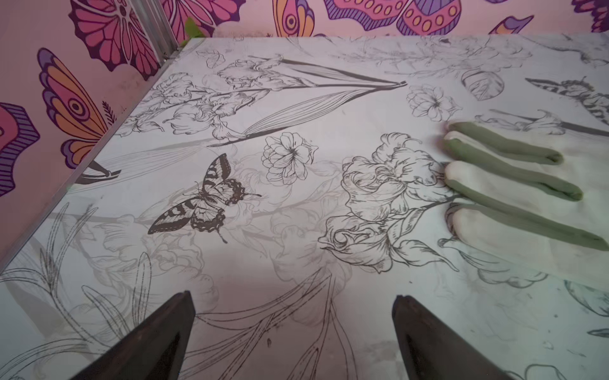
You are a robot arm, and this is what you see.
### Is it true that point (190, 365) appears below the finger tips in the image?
yes

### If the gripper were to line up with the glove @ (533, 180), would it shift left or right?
right

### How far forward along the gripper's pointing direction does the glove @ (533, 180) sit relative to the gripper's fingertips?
0.086 m

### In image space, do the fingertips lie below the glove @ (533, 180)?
yes

